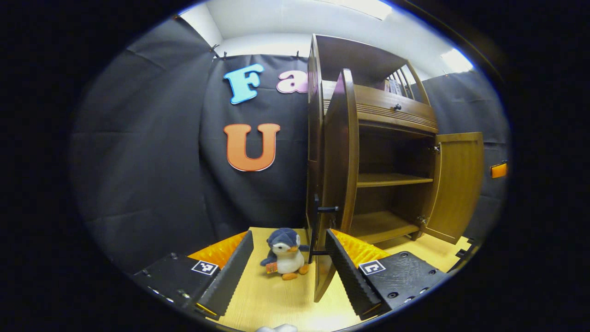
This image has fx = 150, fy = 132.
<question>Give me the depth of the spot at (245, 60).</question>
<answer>Somewhere near 698 millimeters.</answer>
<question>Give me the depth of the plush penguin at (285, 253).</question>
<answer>Somewhere near 353 millimeters.</answer>
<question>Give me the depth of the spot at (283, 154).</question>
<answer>Somewhere near 790 millimeters.</answer>
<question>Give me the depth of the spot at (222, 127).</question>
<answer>Somewhere near 720 millimeters.</answer>
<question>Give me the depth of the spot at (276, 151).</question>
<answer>Somewhere near 784 millimeters.</answer>
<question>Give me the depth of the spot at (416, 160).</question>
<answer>Somewhere near 540 millimeters.</answer>
